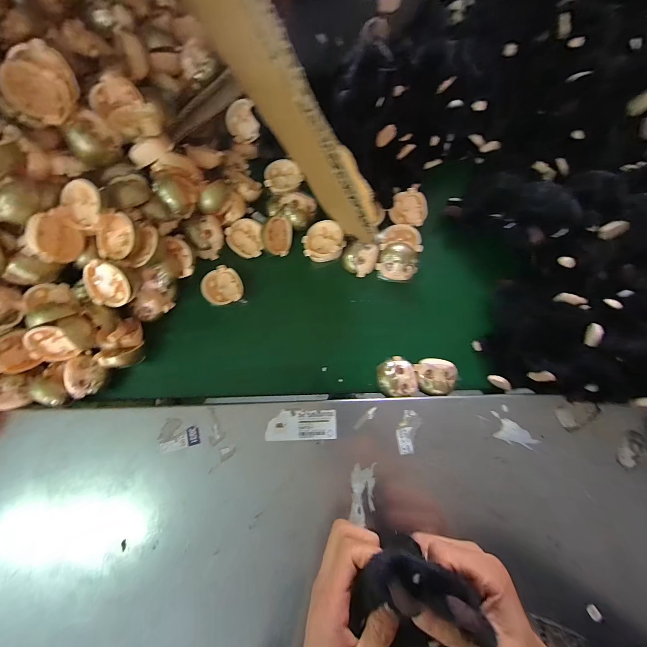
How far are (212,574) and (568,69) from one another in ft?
2.27

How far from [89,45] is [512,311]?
553 millimetres

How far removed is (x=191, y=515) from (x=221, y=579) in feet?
0.22

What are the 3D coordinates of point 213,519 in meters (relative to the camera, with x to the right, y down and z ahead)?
(-0.115, 0.204, 0.310)

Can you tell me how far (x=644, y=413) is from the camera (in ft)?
1.03

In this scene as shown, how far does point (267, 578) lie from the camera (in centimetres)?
29.7

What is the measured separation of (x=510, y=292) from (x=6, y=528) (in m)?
0.62

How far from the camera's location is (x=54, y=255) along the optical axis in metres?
0.31

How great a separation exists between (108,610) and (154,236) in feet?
1.24

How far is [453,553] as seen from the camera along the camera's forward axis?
0.735 ft

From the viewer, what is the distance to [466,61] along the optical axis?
37.0cm

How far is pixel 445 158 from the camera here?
44.3 cm

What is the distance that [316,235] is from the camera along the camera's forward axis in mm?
386

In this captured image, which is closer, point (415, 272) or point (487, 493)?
point (487, 493)

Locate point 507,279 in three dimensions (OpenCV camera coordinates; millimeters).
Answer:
(228, -54, 369)

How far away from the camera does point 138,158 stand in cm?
33.6

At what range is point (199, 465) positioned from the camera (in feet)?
1.06

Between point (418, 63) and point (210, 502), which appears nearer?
point (210, 502)

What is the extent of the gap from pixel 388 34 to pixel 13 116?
42.7 centimetres

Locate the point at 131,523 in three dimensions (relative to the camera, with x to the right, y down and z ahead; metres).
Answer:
(-0.201, 0.209, 0.311)
